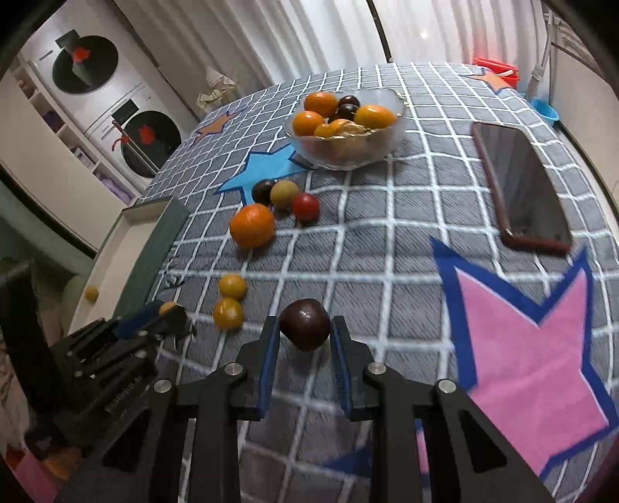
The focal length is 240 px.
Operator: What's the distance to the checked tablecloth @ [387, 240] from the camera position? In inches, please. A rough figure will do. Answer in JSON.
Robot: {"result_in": 6}
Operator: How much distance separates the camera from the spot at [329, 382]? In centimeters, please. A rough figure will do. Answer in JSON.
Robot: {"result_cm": 13}
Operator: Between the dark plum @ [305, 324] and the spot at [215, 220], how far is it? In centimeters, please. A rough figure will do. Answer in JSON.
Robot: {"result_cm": 19}
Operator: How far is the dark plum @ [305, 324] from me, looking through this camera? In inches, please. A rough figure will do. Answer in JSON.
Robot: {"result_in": 5}
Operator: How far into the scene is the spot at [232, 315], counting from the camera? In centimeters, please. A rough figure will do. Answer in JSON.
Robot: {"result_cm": 16}
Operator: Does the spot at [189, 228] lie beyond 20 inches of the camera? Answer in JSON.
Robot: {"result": false}
